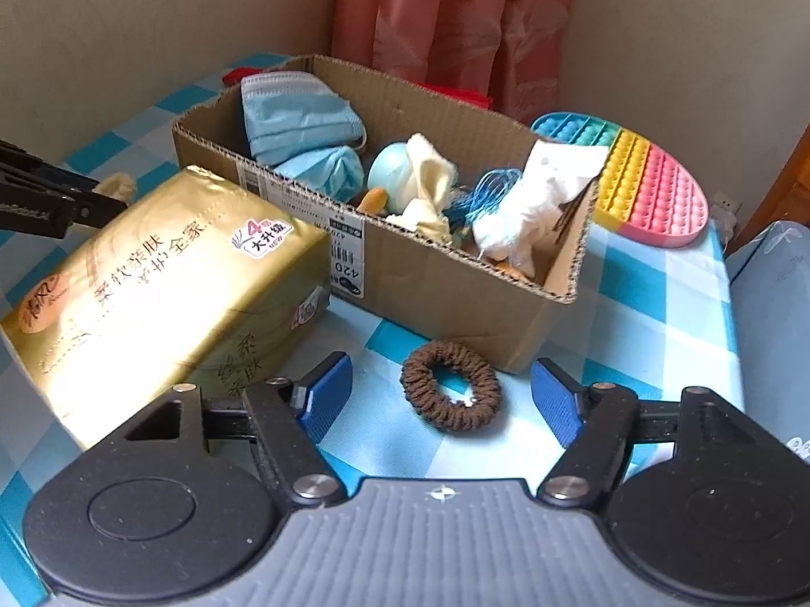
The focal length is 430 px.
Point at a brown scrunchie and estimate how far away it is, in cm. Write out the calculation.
Location: (417, 379)
Opposite edges: (415, 350), (488, 422)
Span in the image = sqrt((488 - 415)^2 + (422 - 350)^2) = 103 px
Actual span: about 4.8 cm
Depth = focal length * actual span / span in the image = 430 * 4.8 / 103 = 20.0 cm
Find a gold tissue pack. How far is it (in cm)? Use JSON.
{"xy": [204, 283], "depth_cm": 14.2}
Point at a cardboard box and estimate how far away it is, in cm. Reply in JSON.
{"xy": [430, 288], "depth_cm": 19.0}
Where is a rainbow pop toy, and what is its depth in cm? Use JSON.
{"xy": [650, 198], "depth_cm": 35.5}
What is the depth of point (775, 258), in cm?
70.0
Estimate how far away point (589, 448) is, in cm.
6.7
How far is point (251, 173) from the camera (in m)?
0.187
